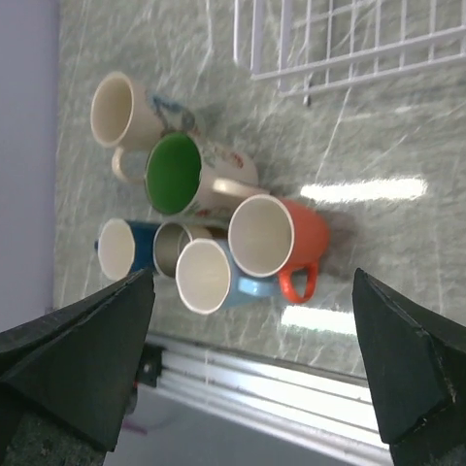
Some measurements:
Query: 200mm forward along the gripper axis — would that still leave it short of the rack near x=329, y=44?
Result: Yes
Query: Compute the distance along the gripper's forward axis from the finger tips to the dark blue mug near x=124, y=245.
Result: 22.8cm
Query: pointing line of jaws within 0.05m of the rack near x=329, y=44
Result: No
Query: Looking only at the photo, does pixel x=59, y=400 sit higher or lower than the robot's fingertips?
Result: Lower
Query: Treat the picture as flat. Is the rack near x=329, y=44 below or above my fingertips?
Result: Above
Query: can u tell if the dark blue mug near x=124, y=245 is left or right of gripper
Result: Left
